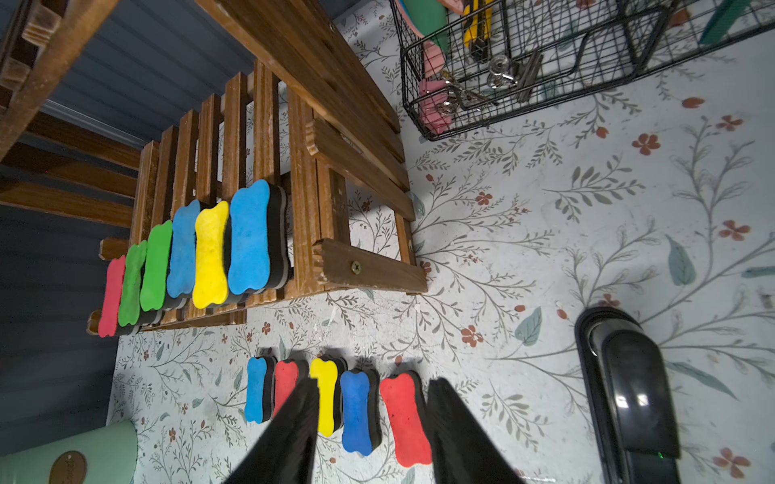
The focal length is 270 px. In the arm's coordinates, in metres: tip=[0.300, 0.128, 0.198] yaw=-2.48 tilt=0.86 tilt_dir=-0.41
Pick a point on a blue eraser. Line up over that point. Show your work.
Blue eraser: at (361, 437)
Where the gripper would land: (475, 345)
Offset right in the image ≈ -0.113 m
Offset up in the image ≈ -0.085 m
Image right, in the arm's axes = (cos(yaw), sin(yaw)) = (cos(-2.48), sin(-2.48)) = (-0.789, -0.614)
Image up, in the arm's axes = (-sin(yaw), cos(yaw)) = (0.614, -0.789)
Move = offset right × image right + offset up × image up = -0.113 × (-0.789, -0.614) + (-0.085) × (0.614, -0.789) = (0.037, 0.136) m
Goal = tip + move = (0.300, 0.128) + (0.037, 0.136) = (0.337, 0.264) m
Distance to move = √(0.037² + 0.136²) = 0.141 m
Lined up before moving (within 0.02 m)? 0.141 ≥ 0.02, so no
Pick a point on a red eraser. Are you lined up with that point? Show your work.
Red eraser: at (109, 320)
Where the gripper would land: (475, 345)
Offset right in the image ≈ -0.304 m
Offset up in the image ≈ 0.018 m
Image right, in the arm's axes = (cos(yaw), sin(yaw)) = (cos(-2.48), sin(-2.48)) = (-0.789, -0.614)
Image up, in the arm's axes = (-sin(yaw), cos(yaw)) = (0.614, -0.789)
Move = offset right × image right + offset up × image up = -0.304 × (-0.789, -0.614) + 0.018 × (0.614, -0.789) = (0.251, 0.172) m
Goal = tip + move = (0.300, 0.128) + (0.251, 0.172) = (0.551, 0.300) m
Distance to move = √(0.251² + 0.172²) = 0.304 m
Lined up (within 0.02 m)? 0.304 ≥ 0.02, so no
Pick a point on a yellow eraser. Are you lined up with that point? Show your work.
Yellow eraser: at (211, 284)
Where the gripper would land: (475, 345)
Offset right in the image ≈ -0.146 m
Offset up in the image ≈ 0.044 m
Image right, in the arm's axes = (cos(yaw), sin(yaw)) = (cos(-2.48), sin(-2.48)) = (-0.789, -0.614)
Image up, in the arm's axes = (-sin(yaw), cos(yaw)) = (0.614, -0.789)
Move = offset right × image right + offset up × image up = -0.146 × (-0.789, -0.614) + 0.044 × (0.614, -0.789) = (0.142, 0.055) m
Goal = tip + move = (0.300, 0.128) + (0.142, 0.055) = (0.442, 0.183) m
Distance to move = √(0.142² + 0.055²) = 0.152 m
Lined up (within 0.02 m)? 0.152 ≥ 0.02, so no
